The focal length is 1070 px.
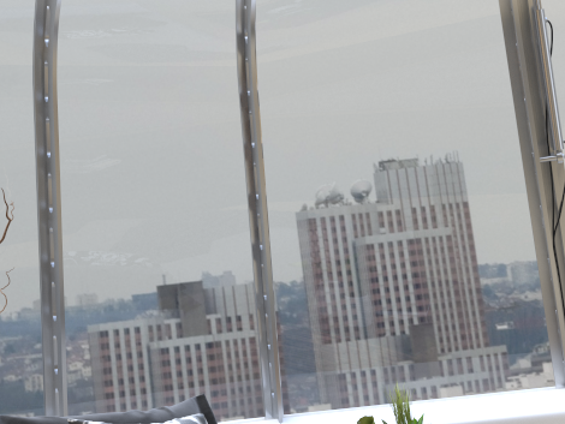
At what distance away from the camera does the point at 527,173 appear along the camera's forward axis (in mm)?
5926

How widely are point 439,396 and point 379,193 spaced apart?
1246 millimetres

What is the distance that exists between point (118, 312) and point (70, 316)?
0.27 m

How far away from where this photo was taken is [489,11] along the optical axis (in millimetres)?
5822

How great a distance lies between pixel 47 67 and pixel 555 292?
9.72ft

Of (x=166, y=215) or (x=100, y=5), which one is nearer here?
(x=100, y=5)

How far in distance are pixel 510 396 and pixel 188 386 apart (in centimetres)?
183

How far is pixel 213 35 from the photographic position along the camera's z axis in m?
5.96

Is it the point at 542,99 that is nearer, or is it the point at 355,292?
the point at 542,99

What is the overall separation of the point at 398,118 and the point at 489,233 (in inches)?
32.7

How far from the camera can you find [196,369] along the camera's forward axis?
6245mm

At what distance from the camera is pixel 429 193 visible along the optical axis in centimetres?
608

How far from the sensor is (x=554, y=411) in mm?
5665

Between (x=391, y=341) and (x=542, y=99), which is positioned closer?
(x=542, y=99)

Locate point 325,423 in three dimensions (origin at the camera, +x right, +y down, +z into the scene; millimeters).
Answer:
(239, 1190, 6047)

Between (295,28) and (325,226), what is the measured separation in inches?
45.5

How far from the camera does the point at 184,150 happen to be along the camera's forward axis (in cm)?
604

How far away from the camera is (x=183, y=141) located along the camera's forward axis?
603cm

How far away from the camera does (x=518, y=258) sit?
6.06 m

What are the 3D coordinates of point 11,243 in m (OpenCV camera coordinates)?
(-1.47, 0.17, 5.75)

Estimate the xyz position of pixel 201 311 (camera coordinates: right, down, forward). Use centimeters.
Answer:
(-47, 58, 621)
